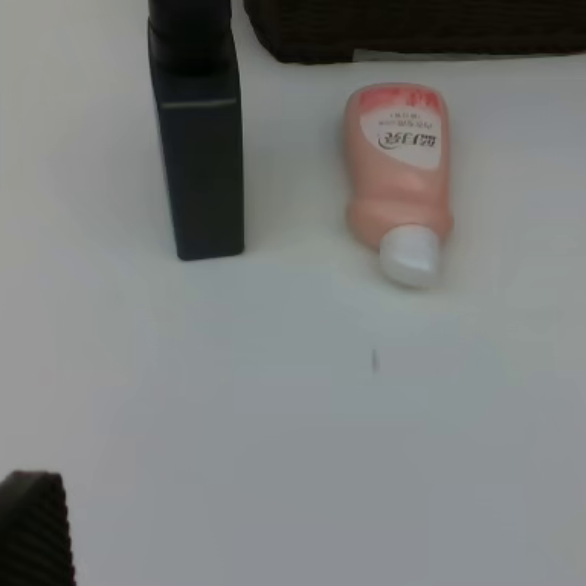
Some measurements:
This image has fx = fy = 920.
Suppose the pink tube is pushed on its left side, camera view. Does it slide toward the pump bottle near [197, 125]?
no
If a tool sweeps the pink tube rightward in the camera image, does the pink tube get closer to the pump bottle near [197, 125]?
no
